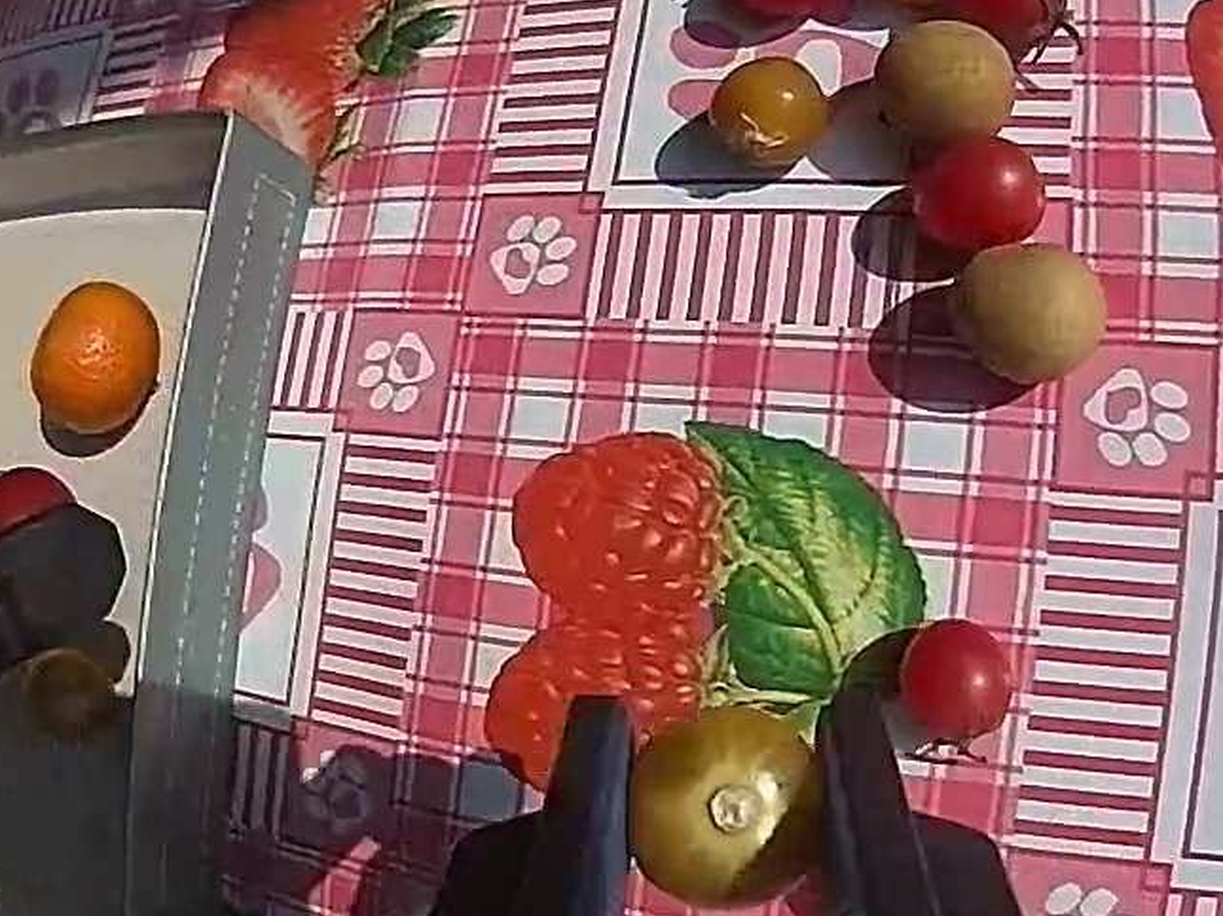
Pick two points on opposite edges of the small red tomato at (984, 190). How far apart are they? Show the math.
Actual span ~ 2.5 cm
Opposite edges: (912, 209), (1039, 177)
Span in the image = sqrt((1039 - 912)**2 + (209 - 177)**2) = 131 px
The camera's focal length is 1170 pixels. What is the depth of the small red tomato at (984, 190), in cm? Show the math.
Depth = focal length * actual span / span in the image = 1170 * 2.5 / 131 = 22.3 cm
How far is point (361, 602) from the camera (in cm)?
25.2
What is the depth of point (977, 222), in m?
0.209
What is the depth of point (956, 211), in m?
0.210
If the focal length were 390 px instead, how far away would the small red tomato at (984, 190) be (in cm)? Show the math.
Depth = focal length * actual span / span in the image = 390 * 2.5 / 131 = 7.4 cm
